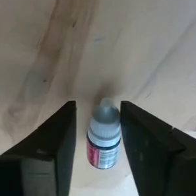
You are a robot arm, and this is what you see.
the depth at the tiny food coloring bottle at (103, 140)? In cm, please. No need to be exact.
Roughly 11 centimetres
